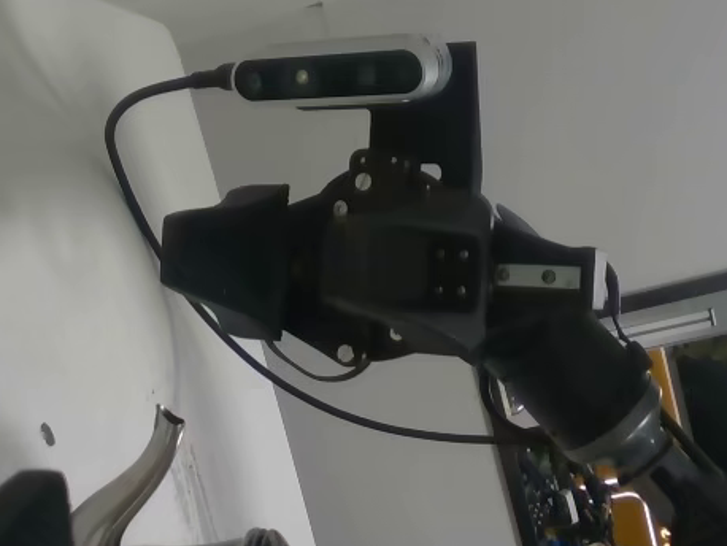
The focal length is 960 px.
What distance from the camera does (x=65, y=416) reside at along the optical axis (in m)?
0.327

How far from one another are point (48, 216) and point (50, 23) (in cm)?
9.4

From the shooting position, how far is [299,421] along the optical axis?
0.726 metres

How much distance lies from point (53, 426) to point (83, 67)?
0.171 meters

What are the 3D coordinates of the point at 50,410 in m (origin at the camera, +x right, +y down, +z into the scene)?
(-0.103, 0.045, 0.317)

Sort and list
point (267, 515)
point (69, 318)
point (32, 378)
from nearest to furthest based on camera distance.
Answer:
point (32, 378) → point (69, 318) → point (267, 515)

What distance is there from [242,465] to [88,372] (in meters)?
0.178

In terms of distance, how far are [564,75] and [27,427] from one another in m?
0.508

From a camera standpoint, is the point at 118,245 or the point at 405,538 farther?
the point at 405,538

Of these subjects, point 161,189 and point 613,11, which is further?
point 613,11

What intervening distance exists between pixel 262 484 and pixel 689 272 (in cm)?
36.9

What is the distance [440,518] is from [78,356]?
0.455 meters

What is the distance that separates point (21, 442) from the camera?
0.296 meters

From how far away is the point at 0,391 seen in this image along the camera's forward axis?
11.46 inches

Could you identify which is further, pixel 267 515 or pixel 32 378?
pixel 267 515

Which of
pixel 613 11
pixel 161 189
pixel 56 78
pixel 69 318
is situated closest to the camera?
pixel 69 318

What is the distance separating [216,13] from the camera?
24.07 inches

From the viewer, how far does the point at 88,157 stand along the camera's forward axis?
0.397 m

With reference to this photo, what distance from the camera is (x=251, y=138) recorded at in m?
0.694

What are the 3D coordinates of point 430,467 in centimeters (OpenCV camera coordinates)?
(5.1, 14.8, 73.3)

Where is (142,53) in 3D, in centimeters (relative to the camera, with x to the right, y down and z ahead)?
(-11.5, -11.4, 50.0)

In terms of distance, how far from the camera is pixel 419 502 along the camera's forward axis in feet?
2.423

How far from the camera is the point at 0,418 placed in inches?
11.34
